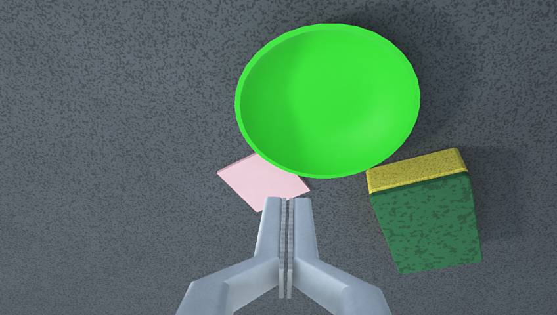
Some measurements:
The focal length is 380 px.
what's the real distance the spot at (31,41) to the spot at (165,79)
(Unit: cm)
8.2 centimetres
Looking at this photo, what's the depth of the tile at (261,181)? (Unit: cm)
29.5 centimetres
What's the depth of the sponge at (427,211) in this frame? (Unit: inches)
10.4 inches
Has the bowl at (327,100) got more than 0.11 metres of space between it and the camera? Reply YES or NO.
YES
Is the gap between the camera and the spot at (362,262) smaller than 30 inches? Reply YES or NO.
YES
